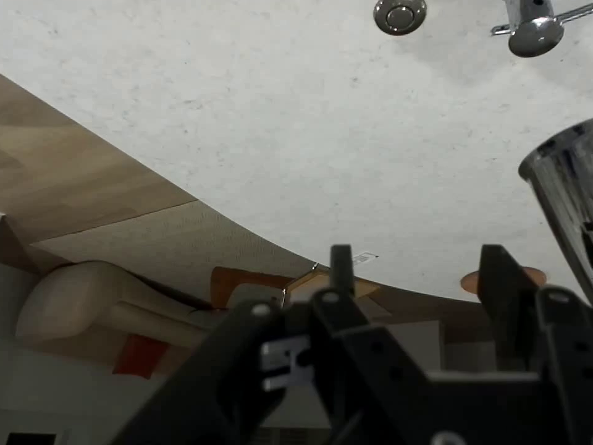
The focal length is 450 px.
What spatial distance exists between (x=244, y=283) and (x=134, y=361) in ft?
5.097

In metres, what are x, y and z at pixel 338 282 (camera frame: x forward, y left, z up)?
(0.136, -0.013, -0.018)

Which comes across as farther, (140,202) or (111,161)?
(140,202)

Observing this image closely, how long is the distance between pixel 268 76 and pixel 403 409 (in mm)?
456

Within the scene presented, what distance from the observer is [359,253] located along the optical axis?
0.926 metres

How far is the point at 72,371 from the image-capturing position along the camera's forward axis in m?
4.314

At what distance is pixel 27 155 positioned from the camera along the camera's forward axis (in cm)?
242.8

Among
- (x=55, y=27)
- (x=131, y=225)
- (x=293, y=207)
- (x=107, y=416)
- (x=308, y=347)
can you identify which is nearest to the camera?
(x=308, y=347)

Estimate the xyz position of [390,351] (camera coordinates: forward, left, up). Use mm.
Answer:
(93, -20, -27)

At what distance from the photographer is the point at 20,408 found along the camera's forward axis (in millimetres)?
3926

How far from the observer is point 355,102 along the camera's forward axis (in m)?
0.512

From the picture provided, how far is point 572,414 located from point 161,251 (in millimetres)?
3591

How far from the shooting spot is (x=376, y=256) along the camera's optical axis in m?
0.941

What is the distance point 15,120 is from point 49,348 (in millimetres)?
2701

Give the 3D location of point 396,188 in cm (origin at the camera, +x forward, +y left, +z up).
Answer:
(68.1, -15.3, 5.2)

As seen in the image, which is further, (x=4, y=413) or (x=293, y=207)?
(x=4, y=413)

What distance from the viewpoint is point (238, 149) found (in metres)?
0.619

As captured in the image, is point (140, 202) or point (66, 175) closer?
point (66, 175)

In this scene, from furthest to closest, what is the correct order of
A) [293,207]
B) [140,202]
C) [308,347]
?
1. [140,202]
2. [293,207]
3. [308,347]

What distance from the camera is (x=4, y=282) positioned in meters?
3.967

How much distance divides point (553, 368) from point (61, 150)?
259.9cm

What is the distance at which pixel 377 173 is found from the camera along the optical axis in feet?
2.126

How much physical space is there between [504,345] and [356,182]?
1.782ft
